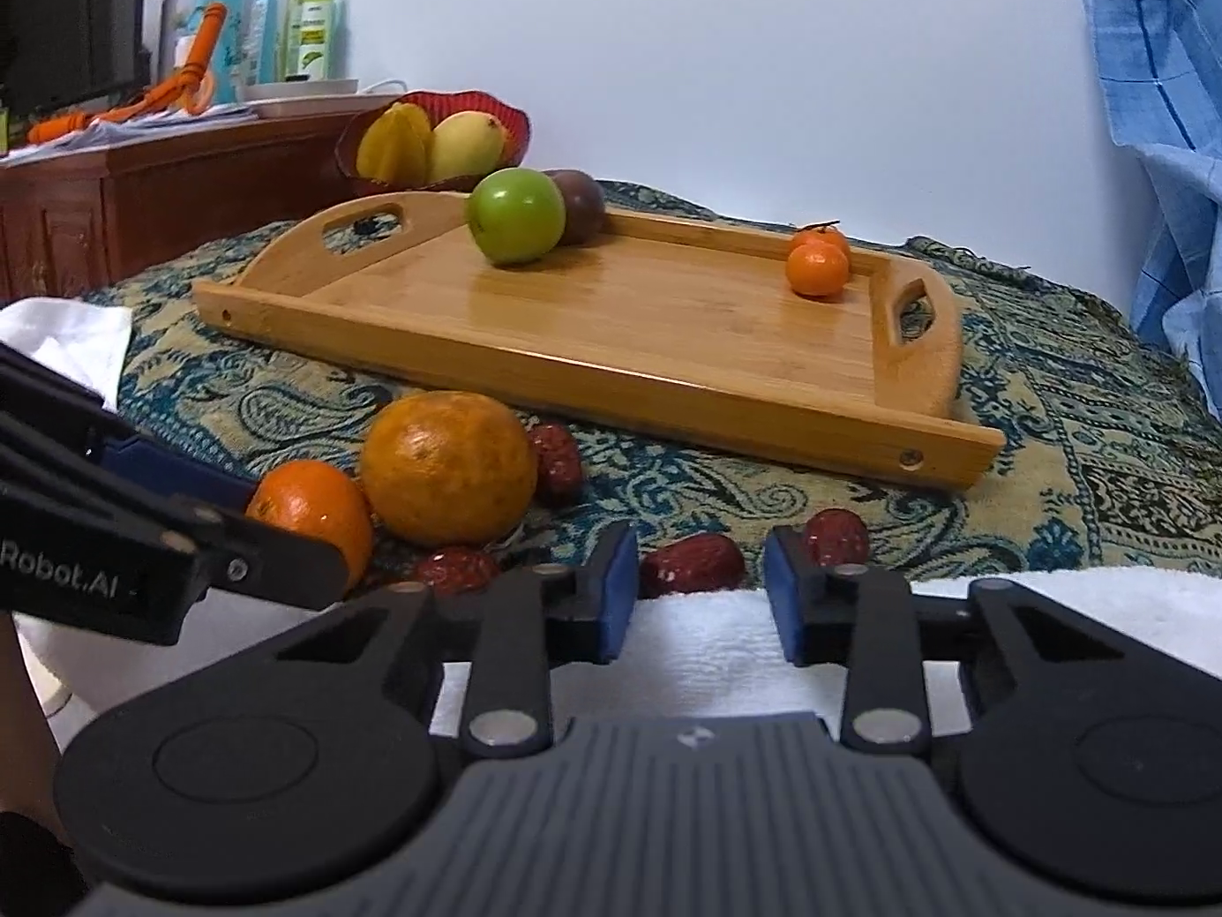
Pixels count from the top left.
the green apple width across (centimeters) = 5.6
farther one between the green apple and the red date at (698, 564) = green apple
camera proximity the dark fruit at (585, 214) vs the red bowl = dark fruit
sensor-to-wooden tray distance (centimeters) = 31.3
